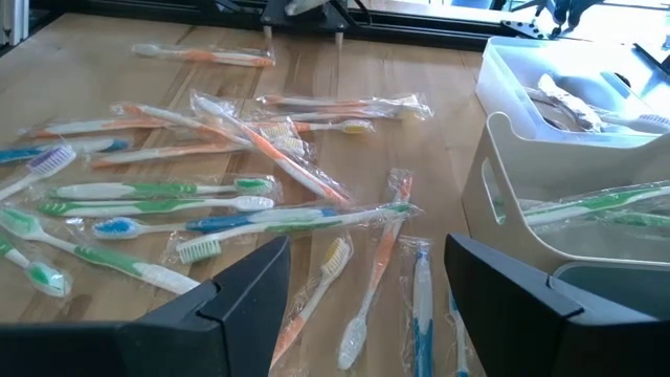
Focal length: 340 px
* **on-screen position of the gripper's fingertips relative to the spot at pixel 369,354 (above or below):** Above
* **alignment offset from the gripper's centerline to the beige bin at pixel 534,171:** Right by 17.0 cm, down by 4.1 cm
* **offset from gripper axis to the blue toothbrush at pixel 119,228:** Left by 17.6 cm, down by 6.1 cm
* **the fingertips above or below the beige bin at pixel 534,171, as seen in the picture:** Below
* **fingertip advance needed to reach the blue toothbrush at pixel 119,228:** 12.8 cm
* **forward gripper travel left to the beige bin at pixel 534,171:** 20.8 cm
